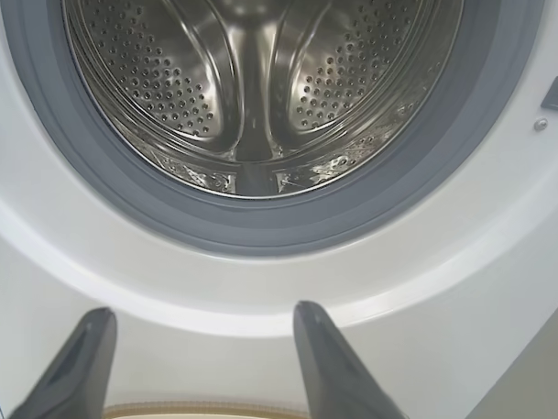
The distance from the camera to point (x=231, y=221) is 0.362 m.
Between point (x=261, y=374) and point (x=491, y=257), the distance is 0.227 m.
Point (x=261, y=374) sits 0.436 m from the camera.
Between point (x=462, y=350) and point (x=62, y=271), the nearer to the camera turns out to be point (x=62, y=271).
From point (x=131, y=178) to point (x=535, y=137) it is 0.286 m.
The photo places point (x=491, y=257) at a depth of 0.376 m.
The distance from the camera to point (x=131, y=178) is 0.331 m.
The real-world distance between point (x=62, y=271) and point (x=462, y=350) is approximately 0.365 m.
